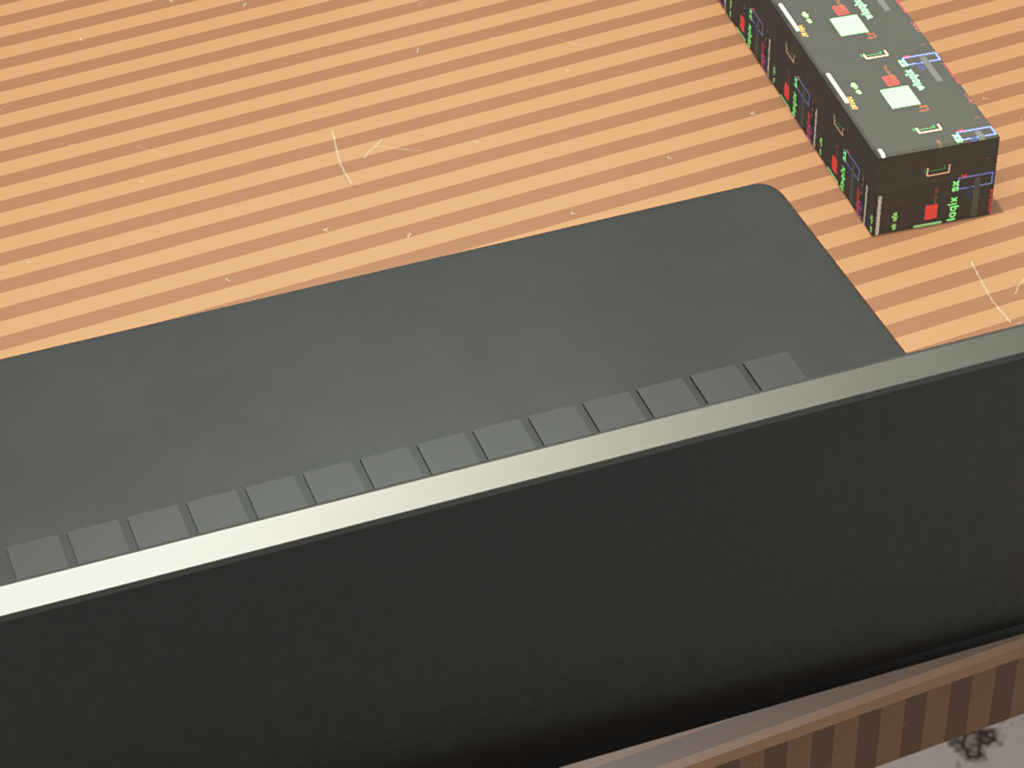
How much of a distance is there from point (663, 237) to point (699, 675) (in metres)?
0.25

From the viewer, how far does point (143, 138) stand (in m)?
1.01

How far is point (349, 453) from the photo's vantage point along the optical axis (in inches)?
33.46

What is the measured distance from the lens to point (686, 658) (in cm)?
71.0

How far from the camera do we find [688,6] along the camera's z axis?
107.7cm

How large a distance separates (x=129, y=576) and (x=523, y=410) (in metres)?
0.34

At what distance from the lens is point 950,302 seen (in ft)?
3.03

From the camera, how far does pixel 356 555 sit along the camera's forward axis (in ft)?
1.85

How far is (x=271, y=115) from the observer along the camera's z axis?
102.1 centimetres

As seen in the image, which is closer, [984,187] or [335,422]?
[335,422]

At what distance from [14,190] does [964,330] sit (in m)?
0.35

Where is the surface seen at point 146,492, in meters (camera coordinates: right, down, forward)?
(-0.115, 0.034, 0.837)

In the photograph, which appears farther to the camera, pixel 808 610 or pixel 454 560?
pixel 808 610

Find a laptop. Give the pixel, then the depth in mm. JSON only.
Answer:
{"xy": [512, 552], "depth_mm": 593}

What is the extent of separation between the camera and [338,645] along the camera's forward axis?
0.61 metres

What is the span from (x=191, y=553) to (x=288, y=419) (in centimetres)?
32.2

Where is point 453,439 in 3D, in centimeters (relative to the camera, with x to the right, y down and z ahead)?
(-1.9, 1.8, 85.3)

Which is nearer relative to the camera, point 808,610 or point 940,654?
point 808,610
